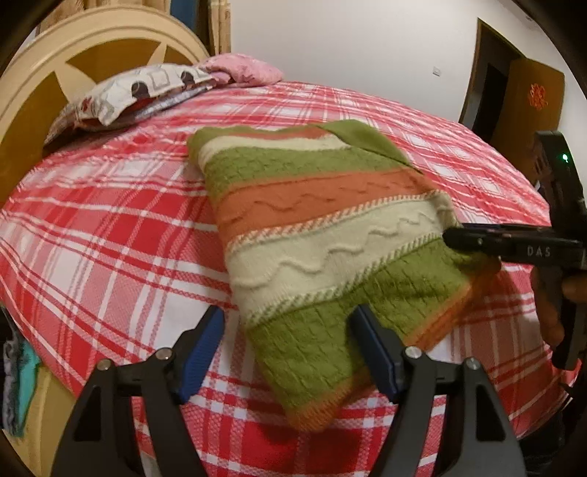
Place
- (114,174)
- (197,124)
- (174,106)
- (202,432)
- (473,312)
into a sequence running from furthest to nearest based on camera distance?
(174,106) → (197,124) → (114,174) → (473,312) → (202,432)

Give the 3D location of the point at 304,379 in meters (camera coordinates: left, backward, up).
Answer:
(-0.007, -0.082, -0.054)

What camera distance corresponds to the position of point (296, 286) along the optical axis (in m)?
0.104

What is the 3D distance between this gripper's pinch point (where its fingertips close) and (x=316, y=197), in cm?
7.0

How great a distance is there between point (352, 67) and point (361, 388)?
2250 mm

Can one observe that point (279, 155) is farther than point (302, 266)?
Yes

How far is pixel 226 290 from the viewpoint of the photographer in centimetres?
14.2

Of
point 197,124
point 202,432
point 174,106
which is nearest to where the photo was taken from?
point 202,432

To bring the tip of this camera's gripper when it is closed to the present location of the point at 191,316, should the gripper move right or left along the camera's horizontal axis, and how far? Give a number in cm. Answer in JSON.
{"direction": "left", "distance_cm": 6.1}

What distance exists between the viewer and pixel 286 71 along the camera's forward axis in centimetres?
150.1

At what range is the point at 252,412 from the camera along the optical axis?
0.102 m

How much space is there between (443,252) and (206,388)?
179 mm

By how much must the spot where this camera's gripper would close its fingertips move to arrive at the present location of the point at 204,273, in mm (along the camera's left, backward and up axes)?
(57, -18, 19)

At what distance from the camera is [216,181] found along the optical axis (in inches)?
5.40

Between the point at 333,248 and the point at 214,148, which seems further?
the point at 214,148

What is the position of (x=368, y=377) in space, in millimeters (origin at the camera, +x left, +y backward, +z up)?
(-36, -82, -56)

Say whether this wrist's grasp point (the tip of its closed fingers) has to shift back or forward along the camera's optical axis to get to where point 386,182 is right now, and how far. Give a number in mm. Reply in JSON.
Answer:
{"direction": "forward", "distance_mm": 27}

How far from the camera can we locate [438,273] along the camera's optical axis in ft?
0.379

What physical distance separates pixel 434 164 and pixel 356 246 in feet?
1.234

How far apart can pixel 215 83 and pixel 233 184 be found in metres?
0.929

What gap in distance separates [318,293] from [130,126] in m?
0.624

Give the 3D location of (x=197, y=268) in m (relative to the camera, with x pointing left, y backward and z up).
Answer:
(0.063, -0.150, -0.013)

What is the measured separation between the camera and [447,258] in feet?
0.425

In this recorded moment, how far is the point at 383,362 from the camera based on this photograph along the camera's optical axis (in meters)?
0.069

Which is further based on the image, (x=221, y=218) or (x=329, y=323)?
(x=221, y=218)

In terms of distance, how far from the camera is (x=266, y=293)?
0.329 feet

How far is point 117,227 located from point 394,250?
0.757ft
